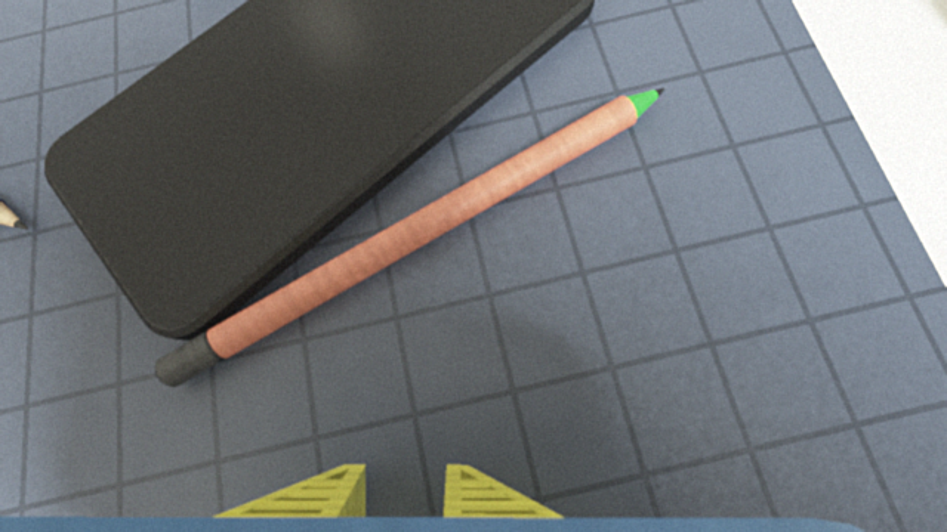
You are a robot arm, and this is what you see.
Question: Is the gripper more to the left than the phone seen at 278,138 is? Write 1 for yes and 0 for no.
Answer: 0

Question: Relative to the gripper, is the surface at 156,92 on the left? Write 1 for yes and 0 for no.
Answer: 1

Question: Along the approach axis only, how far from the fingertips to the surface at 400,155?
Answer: 2.2 centimetres

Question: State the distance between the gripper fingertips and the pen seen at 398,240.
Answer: 5.5 centimetres

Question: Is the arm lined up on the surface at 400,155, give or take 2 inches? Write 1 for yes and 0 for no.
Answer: 0

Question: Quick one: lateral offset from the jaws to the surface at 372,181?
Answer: 1.0 centimetres to the left

